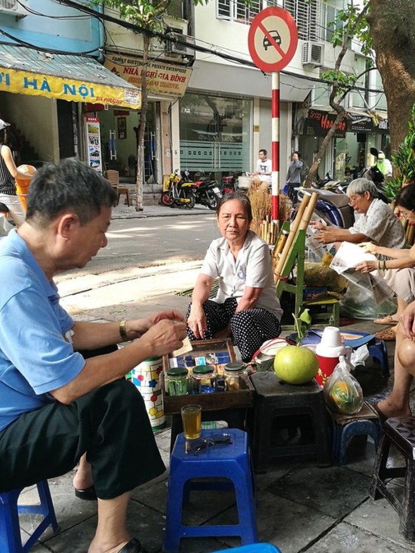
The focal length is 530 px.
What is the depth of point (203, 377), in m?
2.396
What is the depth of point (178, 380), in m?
2.334
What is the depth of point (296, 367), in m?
2.406
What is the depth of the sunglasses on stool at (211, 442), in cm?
203.9
